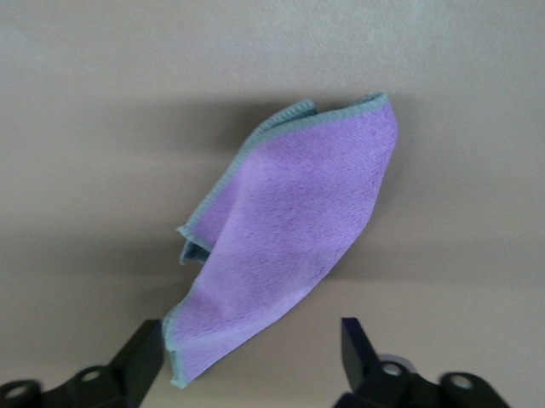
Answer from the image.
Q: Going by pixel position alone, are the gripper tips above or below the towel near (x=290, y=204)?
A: In the picture, the gripper tips are below the towel near (x=290, y=204).
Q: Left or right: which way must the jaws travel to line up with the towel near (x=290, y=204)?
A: To bring the tool in line with the towel near (x=290, y=204), nudge it right.
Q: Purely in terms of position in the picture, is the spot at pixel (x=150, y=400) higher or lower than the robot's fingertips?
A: The spot at pixel (x=150, y=400) is lower in the picture.
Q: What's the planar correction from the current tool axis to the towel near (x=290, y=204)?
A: The sideways and vertical offset from the gripper's axis to the towel near (x=290, y=204) is 2.1 centimeters right and 5.6 centimeters up.
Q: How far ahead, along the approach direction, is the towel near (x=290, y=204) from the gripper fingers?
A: The approach-axis offset between the TCP and the towel near (x=290, y=204) is 4.2 centimeters.
